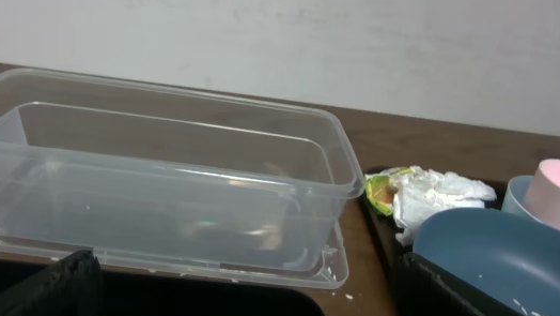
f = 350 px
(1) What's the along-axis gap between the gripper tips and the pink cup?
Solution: 7.6 inches
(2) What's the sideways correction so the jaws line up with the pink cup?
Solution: 11.2 inches to the right
